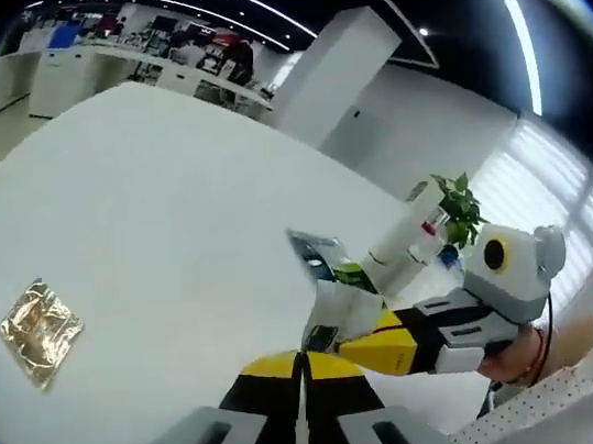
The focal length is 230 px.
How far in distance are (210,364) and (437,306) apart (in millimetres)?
179

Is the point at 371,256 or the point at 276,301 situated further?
the point at 371,256

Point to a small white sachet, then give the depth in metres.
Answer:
(330,309), 0.121 metres

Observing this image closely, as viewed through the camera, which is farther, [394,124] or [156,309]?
[394,124]

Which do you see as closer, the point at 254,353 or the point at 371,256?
the point at 254,353

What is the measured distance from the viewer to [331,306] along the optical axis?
12.1 centimetres

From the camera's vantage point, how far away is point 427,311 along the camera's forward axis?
146mm

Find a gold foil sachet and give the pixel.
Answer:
(39, 332)

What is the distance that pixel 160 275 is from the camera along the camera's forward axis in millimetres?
169

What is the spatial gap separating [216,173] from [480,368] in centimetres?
43.9

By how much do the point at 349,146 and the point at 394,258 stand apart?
3264 millimetres

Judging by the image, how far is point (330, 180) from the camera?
768 millimetres

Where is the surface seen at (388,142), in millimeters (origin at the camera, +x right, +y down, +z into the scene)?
(1227, -1092, 2827)

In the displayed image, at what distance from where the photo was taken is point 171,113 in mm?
494

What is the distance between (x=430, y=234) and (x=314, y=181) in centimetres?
36.2

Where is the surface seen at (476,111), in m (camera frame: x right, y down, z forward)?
(2.134, -1.399, 1.926)

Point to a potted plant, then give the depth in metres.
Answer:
[460, 201], 0.829 metres

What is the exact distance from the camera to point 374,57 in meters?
2.280

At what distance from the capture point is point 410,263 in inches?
13.69

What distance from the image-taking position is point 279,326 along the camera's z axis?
198mm

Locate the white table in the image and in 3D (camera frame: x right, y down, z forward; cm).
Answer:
[156,219], at (-14.8, -0.6, 21.5)
